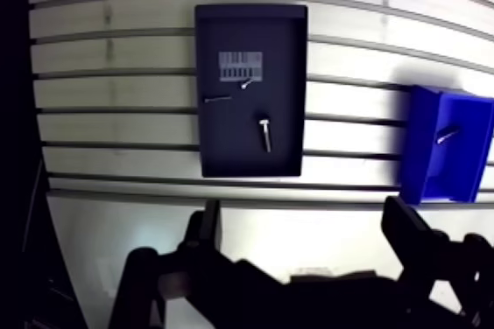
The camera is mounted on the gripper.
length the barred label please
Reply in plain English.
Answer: Based on the photo, the length of the barred label is estimated at 0.050 m.
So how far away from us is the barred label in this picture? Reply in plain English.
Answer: The barred label has a depth from the camera of 0.387 m.
